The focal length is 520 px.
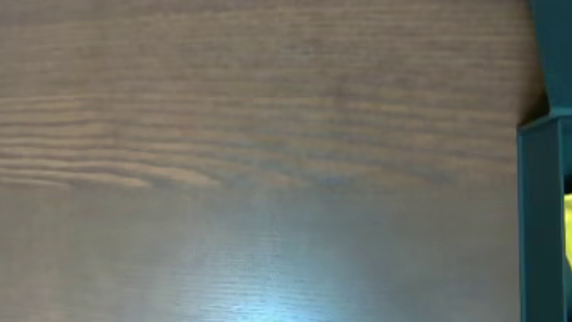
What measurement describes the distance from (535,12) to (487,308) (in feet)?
0.691

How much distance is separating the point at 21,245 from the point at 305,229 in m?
0.256

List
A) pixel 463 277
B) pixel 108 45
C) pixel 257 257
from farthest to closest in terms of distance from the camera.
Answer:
pixel 108 45 > pixel 257 257 > pixel 463 277

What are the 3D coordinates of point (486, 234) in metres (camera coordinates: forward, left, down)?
(0.386, -0.149, 0.055)

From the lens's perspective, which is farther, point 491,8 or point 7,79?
point 7,79

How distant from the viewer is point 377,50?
0.406 metres

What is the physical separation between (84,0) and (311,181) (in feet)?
0.829

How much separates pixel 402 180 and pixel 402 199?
0.015m

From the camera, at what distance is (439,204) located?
393 mm

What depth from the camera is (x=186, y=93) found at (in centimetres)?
43.3

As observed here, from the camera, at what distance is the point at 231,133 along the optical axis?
42.5 cm

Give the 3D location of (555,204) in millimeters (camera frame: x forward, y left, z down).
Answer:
(312, -162, 26)

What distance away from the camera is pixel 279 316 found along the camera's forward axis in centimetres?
41.2

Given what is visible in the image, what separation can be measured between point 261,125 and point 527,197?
0.204m

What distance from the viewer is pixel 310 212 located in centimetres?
41.1

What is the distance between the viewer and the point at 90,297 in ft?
1.455

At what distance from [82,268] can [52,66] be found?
7.04 inches

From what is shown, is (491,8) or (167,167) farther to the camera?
(167,167)

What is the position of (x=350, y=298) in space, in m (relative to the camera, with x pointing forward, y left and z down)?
(0.403, -0.050, 0.108)

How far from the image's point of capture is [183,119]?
433 millimetres

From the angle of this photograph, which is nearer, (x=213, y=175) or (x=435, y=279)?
(x=435, y=279)

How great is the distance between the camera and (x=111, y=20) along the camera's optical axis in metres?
0.448

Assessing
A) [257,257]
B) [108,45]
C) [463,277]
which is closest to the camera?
[463,277]
